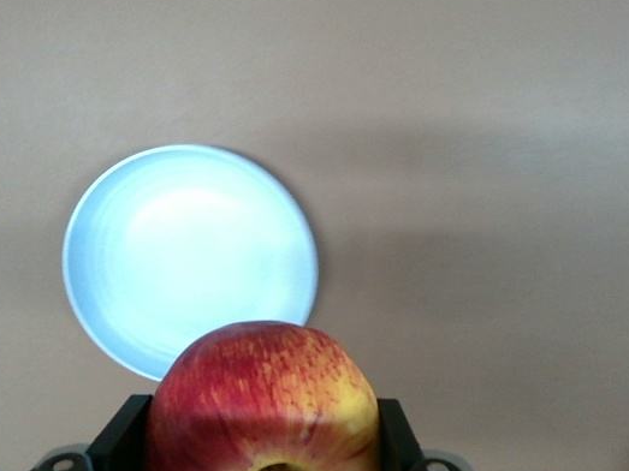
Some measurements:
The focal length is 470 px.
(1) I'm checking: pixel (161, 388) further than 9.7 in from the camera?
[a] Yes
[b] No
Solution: [b] No
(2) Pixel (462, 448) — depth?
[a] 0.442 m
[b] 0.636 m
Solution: [a] 0.442 m
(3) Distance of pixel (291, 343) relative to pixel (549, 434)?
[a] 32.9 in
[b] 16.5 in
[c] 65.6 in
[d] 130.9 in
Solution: [b] 16.5 in
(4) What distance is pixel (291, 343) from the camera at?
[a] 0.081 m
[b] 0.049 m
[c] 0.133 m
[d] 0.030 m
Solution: [c] 0.133 m
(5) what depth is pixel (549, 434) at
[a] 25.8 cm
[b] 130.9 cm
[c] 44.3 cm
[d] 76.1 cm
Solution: [c] 44.3 cm
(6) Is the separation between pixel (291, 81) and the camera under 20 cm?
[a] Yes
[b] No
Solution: [b] No
